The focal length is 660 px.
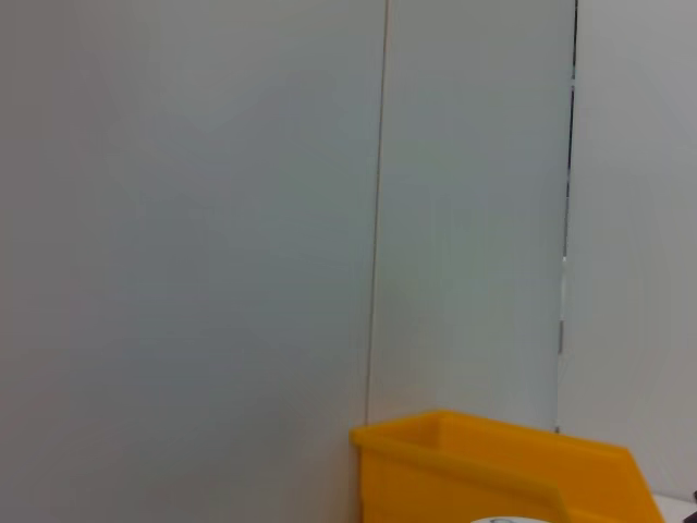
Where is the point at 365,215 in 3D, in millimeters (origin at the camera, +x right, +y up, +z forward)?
(22, 42, 574)

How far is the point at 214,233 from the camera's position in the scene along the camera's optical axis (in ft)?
1.47

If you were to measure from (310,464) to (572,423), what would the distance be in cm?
48.6

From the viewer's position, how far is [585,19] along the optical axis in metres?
0.88

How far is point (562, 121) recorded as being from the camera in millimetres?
872

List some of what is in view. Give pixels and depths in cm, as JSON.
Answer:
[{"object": "trash can", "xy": [490, 469], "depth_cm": 48.4}]

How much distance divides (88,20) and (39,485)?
10.22 inches

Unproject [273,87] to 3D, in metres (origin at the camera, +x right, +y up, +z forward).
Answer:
(-0.048, 0.129, 0.486)

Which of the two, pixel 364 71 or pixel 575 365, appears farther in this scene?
pixel 575 365

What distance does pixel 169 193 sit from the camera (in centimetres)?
42.1

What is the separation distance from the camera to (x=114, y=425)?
1.305 ft

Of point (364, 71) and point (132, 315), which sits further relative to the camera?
point (364, 71)

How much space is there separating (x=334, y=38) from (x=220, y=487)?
0.35 metres

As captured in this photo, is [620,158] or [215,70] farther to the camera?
[620,158]

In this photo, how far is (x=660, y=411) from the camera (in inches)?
32.26

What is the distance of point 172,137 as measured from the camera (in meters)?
0.42

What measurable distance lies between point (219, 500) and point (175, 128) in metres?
0.25

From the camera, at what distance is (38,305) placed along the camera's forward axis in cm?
36.1
